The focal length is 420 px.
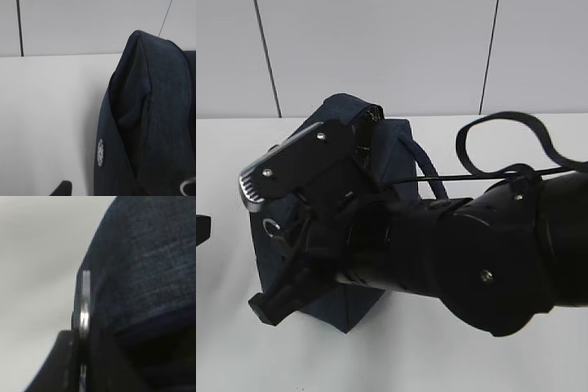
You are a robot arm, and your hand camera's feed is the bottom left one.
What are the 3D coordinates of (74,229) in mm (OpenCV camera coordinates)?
(-20, -55, 354)

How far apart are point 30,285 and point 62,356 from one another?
228mm

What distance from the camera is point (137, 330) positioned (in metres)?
0.13

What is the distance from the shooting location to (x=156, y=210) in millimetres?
132

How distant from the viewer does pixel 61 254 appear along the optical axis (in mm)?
338

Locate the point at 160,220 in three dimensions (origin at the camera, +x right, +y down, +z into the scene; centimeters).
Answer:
(2.0, -2.3, 13.1)

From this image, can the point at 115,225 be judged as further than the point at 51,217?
No

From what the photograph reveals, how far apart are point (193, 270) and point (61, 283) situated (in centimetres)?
20.5

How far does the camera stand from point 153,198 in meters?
0.13

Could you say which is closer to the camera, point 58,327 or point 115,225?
point 115,225

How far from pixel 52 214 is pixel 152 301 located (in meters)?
0.25

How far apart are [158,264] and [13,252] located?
8.99 inches

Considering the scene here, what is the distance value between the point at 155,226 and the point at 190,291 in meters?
0.02

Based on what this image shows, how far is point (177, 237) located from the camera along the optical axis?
0.13 m

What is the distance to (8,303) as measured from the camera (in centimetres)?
31.2

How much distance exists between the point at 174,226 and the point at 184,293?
21mm

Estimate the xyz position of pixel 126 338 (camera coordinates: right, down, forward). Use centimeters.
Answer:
(0.9, 1.4, 13.1)

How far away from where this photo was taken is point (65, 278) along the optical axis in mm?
325

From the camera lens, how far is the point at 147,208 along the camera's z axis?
134 millimetres

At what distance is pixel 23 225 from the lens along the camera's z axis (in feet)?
1.17
